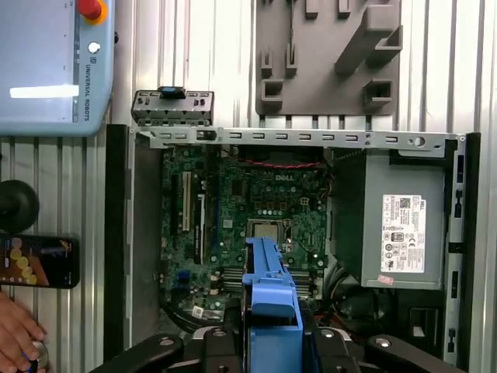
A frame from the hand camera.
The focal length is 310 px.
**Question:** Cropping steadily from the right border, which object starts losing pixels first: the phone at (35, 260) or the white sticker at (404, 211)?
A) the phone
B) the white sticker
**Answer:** B

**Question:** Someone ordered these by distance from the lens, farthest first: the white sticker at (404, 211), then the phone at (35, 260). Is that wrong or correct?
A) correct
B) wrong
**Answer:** B

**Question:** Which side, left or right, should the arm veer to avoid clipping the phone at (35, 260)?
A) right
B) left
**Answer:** A

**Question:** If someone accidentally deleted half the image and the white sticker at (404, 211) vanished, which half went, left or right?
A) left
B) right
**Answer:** B

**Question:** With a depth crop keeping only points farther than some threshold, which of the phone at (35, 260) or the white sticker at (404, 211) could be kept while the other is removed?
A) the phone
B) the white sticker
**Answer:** A

